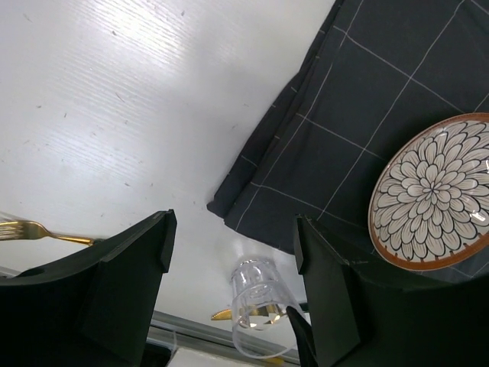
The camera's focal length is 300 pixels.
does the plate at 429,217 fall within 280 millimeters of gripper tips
no

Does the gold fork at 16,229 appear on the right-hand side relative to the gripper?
no

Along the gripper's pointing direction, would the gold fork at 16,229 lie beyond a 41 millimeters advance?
yes

